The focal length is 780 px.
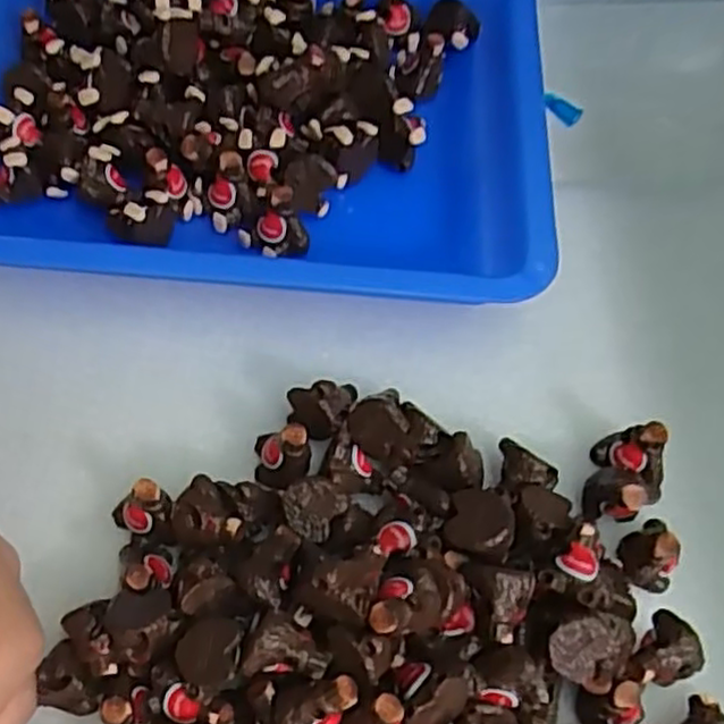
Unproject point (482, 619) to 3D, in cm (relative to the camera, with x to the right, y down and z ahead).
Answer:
(3.3, 7.4, 22.1)

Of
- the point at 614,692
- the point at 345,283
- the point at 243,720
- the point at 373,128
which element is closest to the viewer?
the point at 243,720

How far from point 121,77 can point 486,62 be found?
153 mm

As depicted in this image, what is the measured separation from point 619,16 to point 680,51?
0.04 metres

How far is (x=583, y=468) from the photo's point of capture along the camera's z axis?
0.28m

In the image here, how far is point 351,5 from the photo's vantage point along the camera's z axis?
1.114 feet

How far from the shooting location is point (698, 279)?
359 mm

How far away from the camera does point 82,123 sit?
0.970 ft

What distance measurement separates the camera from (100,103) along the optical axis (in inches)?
11.38

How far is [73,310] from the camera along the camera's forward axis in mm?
279

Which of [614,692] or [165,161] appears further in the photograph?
[165,161]

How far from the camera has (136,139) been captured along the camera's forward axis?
288 millimetres

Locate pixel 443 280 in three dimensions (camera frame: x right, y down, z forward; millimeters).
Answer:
(24, -24, 271)

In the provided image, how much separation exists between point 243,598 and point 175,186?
0.15m

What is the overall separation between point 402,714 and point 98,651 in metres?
0.09

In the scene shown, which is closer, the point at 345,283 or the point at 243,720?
the point at 243,720

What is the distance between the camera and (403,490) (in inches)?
9.70

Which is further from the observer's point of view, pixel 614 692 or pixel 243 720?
pixel 614 692

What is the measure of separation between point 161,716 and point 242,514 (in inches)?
2.47

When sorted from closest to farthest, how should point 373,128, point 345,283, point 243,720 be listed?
1. point 243,720
2. point 345,283
3. point 373,128

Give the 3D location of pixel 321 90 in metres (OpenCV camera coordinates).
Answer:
(-0.018, -0.096, 0.305)

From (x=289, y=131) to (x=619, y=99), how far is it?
8.77 inches

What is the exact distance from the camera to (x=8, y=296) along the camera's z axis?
0.28m
